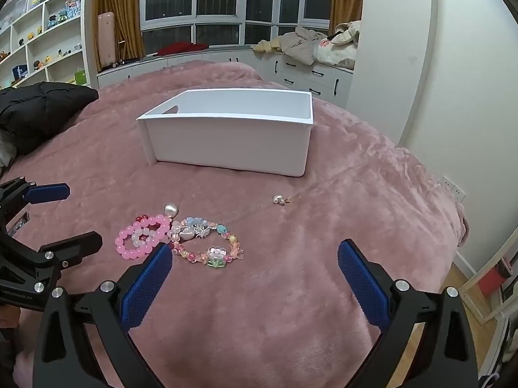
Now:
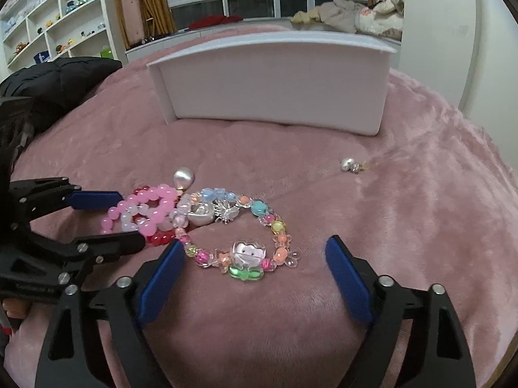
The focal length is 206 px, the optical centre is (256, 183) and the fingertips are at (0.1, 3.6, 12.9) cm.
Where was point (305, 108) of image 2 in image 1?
[251, 160]
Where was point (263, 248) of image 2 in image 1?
[224, 250]
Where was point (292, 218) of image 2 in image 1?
[240, 234]
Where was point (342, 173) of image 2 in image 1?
[273, 206]
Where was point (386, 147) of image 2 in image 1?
[308, 185]
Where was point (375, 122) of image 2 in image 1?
[300, 168]
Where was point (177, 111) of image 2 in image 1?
[158, 156]
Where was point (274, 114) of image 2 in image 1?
[229, 163]
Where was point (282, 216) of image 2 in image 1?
[234, 232]
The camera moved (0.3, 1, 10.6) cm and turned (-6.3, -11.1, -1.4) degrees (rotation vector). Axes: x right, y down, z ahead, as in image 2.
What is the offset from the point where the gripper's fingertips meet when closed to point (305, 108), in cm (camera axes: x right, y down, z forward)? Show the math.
Match in image 1: (251, 160)
Lens distortion: too large to triangulate
Estimated depth ≈ 20.3 cm
Right of the camera ≈ 5.2 cm
Down from the camera ≈ -8.0 cm
From the fingertips = (right, down, depth) − fingertips = (5.2, -8.0, 20.3) − (0.1, 3.6, 12.9) = (5.1, -11.6, 7.4) cm
Would closing now pinch that exact spot? no
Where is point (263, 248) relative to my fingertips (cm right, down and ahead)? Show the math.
Match in image 1: (224, 250)
Lens distortion: too large to triangulate
Estimated depth ≈ 11.8 cm
Right of the camera ≈ 0.4 cm
Down from the camera ≈ 3.9 cm
From the fingertips = (right, down, depth) − fingertips = (0.4, 3.9, 11.8) − (0.1, 3.6, 12.9) = (0.3, 0.3, -1.1) cm
Would closing now pinch that exact spot? yes
